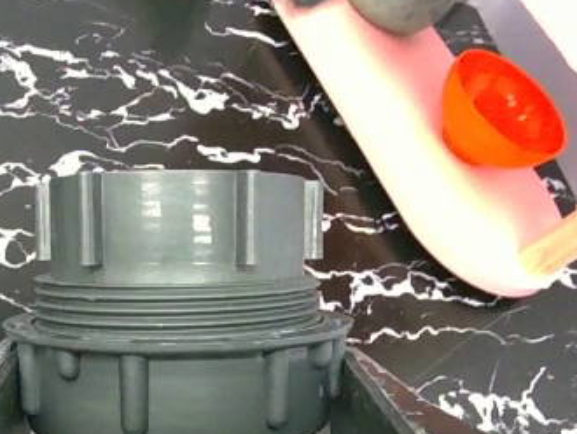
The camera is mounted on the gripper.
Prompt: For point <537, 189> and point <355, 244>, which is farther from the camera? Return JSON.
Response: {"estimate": "point <537, 189>"}

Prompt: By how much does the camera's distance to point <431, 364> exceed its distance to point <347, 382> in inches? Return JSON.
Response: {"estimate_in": 14.4}

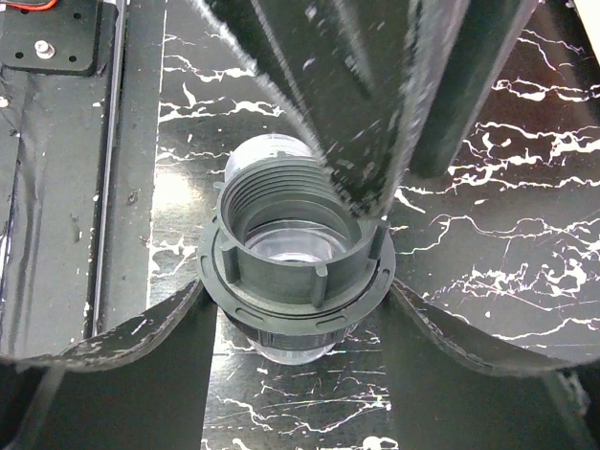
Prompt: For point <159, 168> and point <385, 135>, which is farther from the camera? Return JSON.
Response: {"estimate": "point <159, 168>"}

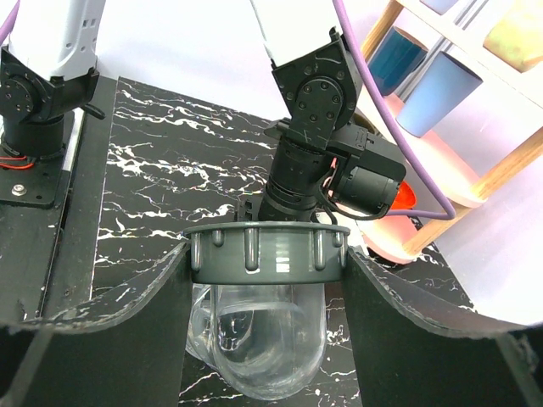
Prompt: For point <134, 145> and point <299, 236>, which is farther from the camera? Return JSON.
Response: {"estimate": "point <134, 145>"}

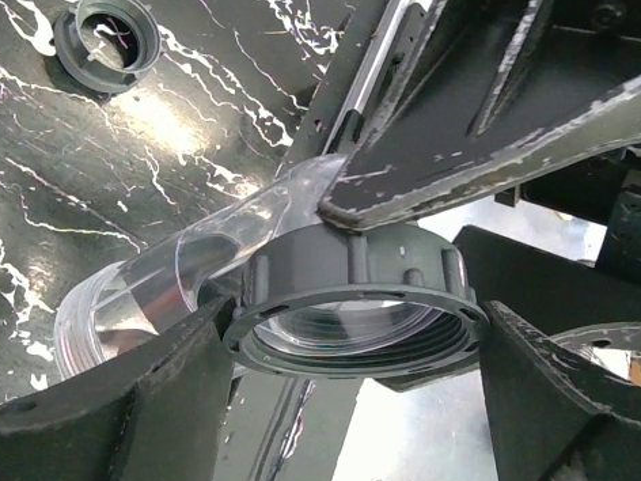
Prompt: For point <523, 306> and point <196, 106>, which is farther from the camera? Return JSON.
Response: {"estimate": "point <196, 106>"}

